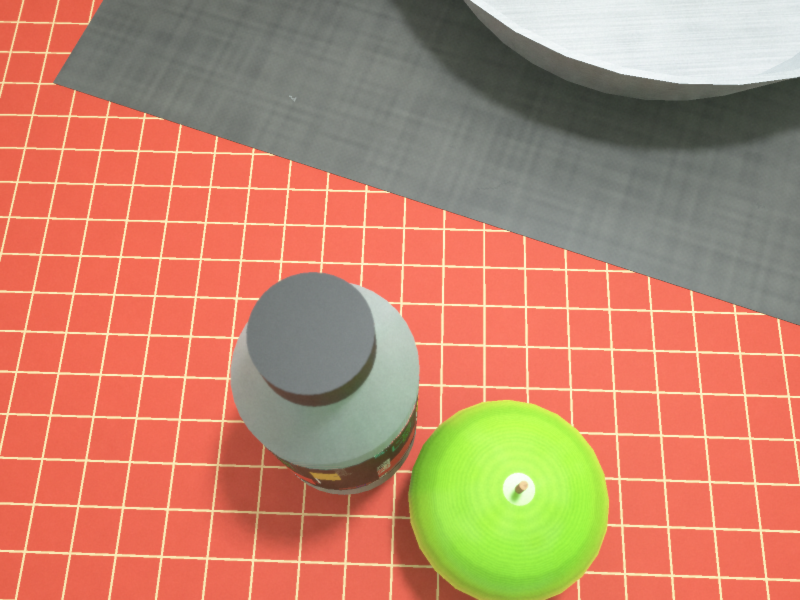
The bottle at column 328, row 382 is how far from the camera? Answer in centimeters. Just the number.
17.8
Point column 416, row 444 is how far from the camera? Answer in centimeters. Just the number.
28.2
Point column 615, row 536 is how far from the camera? Answer in centimeters. Just the number.
27.0
Point column 398, row 333 is how far from the camera? Answer in centimeters. Just the number.
20.9
Point column 102, row 245 is how far from the camera? Answer in centimeters. Just the number.
31.0
Point column 774, row 80 is how far from the camera? Answer in centimeters. Just the number.
28.0
Does point column 622, row 557 fall at a range of less than 50 cm from the camera?
yes
